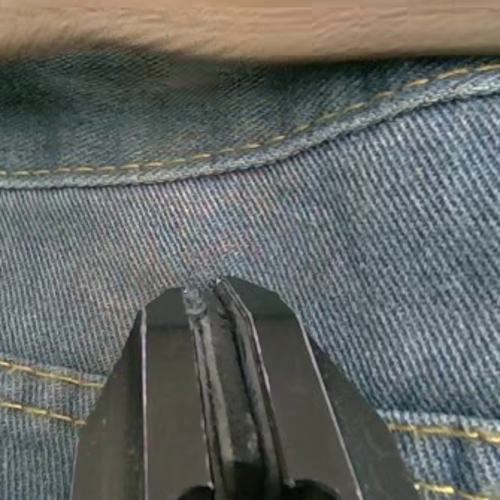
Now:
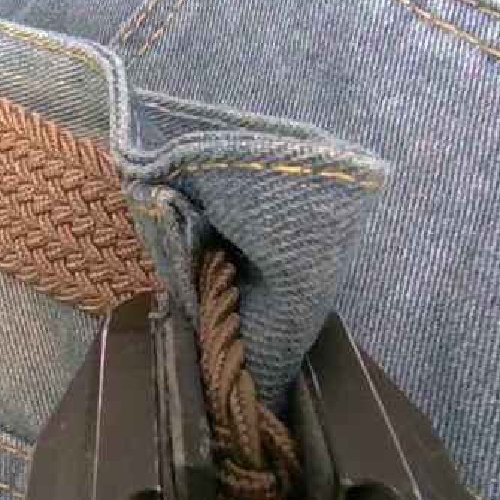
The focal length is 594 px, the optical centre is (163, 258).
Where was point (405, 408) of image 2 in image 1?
on the gripper
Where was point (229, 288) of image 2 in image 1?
moved
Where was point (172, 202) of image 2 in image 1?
moved
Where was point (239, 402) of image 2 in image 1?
moved
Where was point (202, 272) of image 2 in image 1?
moved
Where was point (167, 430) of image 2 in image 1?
on the gripper
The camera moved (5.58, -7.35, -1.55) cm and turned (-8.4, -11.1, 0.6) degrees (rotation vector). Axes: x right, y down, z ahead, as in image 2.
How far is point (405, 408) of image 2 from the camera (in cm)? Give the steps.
Same point in image 1: it moves with the camera, so can't triangulate
Estimated depth ≈ 6.4 cm
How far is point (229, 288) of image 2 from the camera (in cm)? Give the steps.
Same point in image 1: it moved, so can't triangulate
Estimated depth ≈ 6.9 cm
